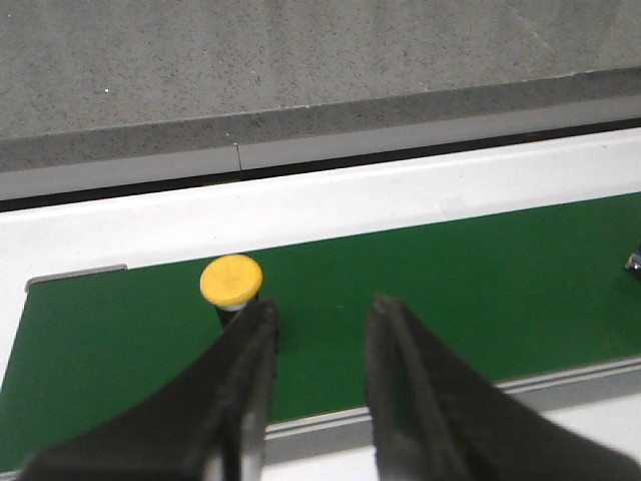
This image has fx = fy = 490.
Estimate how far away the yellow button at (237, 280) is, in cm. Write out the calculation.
True span ≈ 3.8 cm
Opposite edges: (200, 280), (261, 280)
Apparent span = 261 − 200 = 61 px
Depth = focal length × true span ÷ apparent span = 490 × 3.8 ÷ 61 = 30.5 cm
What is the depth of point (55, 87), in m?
0.544
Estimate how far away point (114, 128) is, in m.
0.494
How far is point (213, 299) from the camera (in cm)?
29.4
